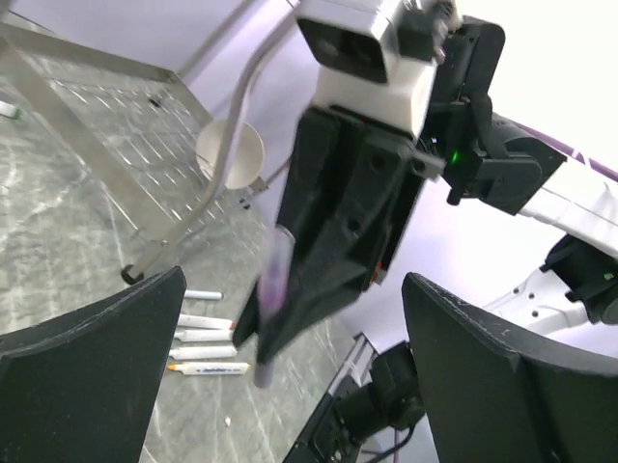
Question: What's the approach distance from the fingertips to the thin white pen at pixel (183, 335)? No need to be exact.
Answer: approximately 9 centimetres

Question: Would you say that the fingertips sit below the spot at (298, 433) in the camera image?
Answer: nope

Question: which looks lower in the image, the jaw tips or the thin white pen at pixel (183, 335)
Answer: the thin white pen at pixel (183, 335)

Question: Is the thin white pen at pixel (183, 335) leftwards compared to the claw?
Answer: yep

